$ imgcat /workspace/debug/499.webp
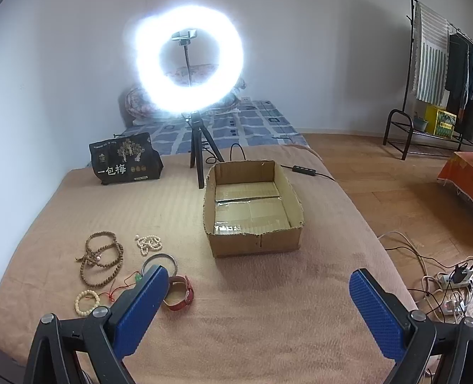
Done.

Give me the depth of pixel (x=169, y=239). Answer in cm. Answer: 43 centimetres.
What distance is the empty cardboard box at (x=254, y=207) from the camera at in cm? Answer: 49 centimetres.
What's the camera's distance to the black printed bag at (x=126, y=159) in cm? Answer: 61 centimetres.
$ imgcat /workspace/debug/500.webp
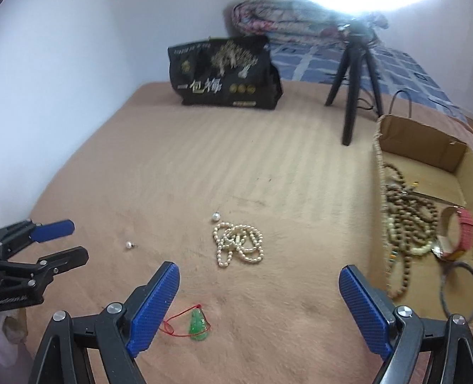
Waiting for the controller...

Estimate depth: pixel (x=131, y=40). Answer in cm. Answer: 50 centimetres.
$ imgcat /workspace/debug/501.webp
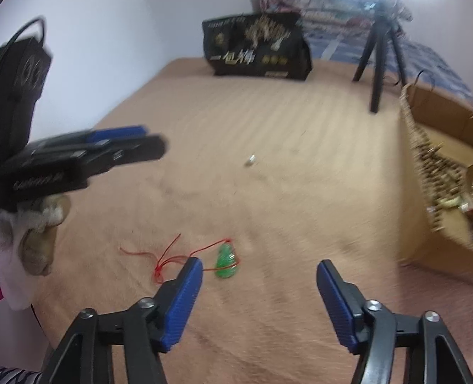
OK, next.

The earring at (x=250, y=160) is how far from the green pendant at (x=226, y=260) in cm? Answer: 12 centimetres.
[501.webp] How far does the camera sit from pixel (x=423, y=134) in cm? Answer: 22 centimetres.
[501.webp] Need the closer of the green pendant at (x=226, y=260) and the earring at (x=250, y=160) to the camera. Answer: The green pendant.
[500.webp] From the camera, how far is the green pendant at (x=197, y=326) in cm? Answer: 17 centimetres.
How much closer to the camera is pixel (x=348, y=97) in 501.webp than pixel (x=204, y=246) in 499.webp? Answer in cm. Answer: 9 centimetres.
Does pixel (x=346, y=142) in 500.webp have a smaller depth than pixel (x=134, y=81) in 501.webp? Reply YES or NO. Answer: YES.
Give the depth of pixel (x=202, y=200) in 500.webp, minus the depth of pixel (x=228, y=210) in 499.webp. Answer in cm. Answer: -22 centimetres.
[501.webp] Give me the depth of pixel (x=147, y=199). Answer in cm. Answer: 25 centimetres.
